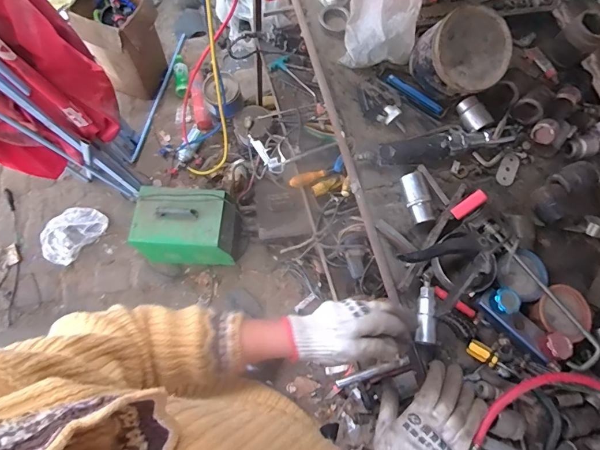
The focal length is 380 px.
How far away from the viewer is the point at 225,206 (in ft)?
4.42

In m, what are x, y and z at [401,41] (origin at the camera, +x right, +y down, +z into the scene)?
(0.170, -0.307, 0.632)

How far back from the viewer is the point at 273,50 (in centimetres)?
124.4

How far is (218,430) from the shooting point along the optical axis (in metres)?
0.29

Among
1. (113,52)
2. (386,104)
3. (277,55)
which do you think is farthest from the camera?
(113,52)

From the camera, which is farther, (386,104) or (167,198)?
(167,198)

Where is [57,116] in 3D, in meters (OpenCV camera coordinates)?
(-0.653, -0.293, 1.027)

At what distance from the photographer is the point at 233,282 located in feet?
5.10

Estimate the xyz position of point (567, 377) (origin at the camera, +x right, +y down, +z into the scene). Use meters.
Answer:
(0.355, 0.203, 0.502)

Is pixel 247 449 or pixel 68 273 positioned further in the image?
pixel 68 273

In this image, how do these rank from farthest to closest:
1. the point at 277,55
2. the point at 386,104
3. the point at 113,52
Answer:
1. the point at 113,52
2. the point at 277,55
3. the point at 386,104

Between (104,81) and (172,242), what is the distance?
1.764 ft

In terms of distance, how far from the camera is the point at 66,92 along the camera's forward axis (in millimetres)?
990

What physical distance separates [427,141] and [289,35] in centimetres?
63.5

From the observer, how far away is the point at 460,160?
63.9 centimetres

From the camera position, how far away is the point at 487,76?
58.7 centimetres

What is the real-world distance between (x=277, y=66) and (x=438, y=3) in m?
0.62

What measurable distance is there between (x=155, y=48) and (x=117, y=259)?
87.6cm

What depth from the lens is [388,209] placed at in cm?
60.7

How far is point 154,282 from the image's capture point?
1522 millimetres

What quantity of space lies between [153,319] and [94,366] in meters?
0.09

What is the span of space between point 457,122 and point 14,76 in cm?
97.0

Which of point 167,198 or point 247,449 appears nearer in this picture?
point 247,449
